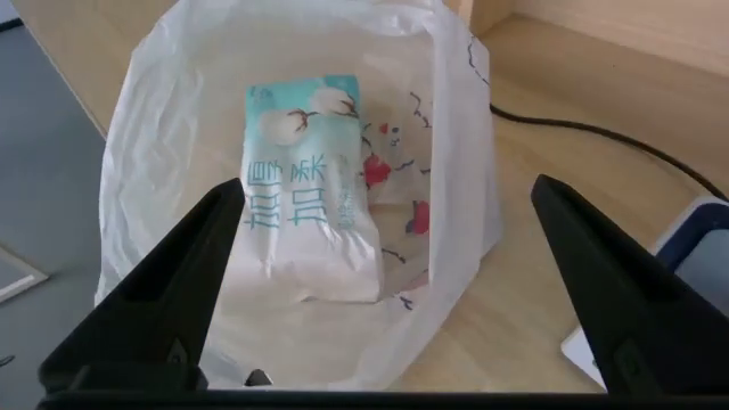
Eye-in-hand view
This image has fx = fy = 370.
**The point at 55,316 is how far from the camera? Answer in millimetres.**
1298

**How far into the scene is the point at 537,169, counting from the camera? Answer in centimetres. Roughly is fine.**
33

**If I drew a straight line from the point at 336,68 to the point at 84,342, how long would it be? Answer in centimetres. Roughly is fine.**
34

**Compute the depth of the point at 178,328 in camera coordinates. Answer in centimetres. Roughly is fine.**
8

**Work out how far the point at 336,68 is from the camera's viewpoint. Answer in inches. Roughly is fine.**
14

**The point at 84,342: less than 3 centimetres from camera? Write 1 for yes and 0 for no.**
0

